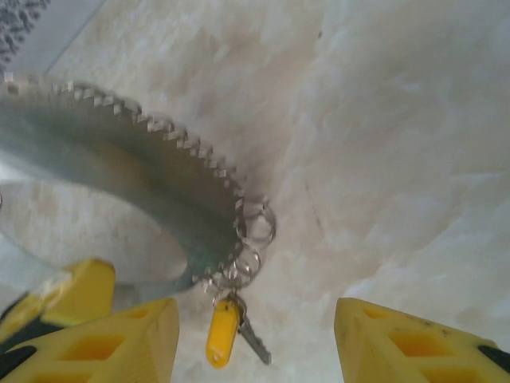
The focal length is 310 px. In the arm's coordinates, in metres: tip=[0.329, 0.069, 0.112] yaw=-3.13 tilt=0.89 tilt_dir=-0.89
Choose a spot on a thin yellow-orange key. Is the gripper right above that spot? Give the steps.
Thin yellow-orange key: pixel (227, 313)
Going straight down, the gripper lands at: (369, 288)
Error right in the image ≈ -0.094 m
Error up in the image ≈ -0.020 m
Image right, in the arm's axes = (cos(yaw), sin(yaw)) = (cos(-3.13), sin(-3.13)) = (-1.000, -0.012)
Image up, in the arm's axes = (-sin(yaw), cos(yaw)) = (0.012, -1.000)
Move = error right · image right + error up · image up = -0.094 · (-1.000, -0.012) + (-0.020) · (0.012, -1.000) = (0.094, 0.021) m
New position = tip + move = (0.329, 0.069) + (0.094, 0.021) = (0.423, 0.090) m
Distance to move = √(0.094² + 0.021²) = 0.096 m
Lined up (within 0.02 m)? 0.096 ≥ 0.02, so no
